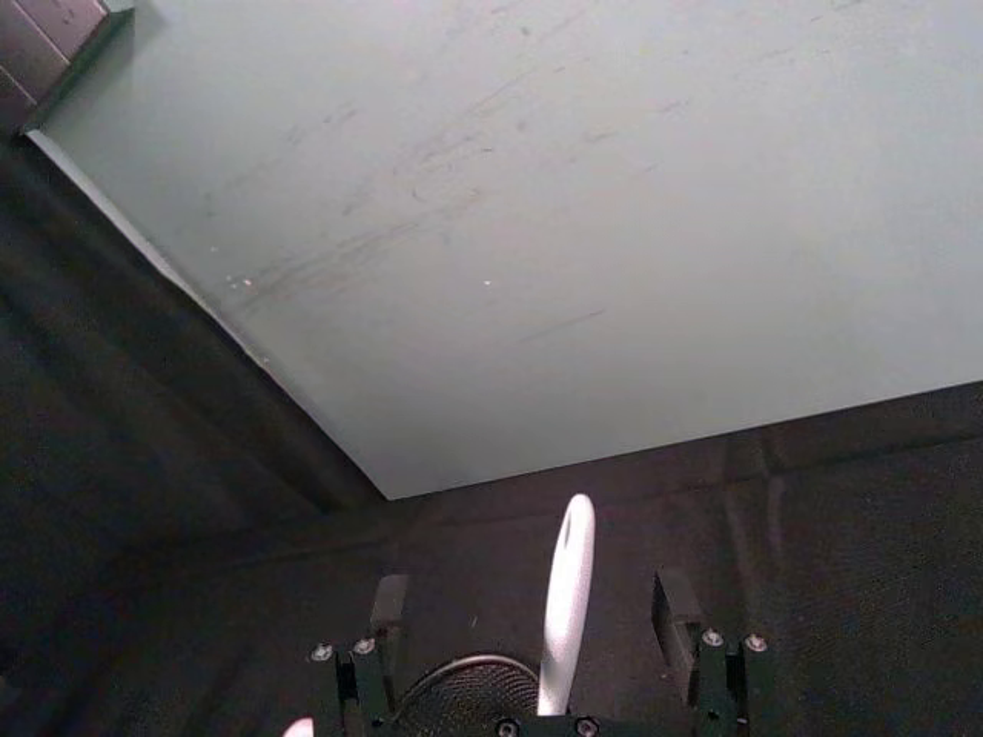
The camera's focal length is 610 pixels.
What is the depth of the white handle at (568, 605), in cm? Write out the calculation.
True span ≈ 1.0 cm
Edges: (547, 602), (585, 608)
Span in pixels = √((585 − 547)² + (608 − 602)²) = 38 px
Depth = focal length × true span / span in pixels = 610 × 1.0 / 38 = 16.1 cm
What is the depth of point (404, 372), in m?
0.873
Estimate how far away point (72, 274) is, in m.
0.793
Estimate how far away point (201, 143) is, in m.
0.718
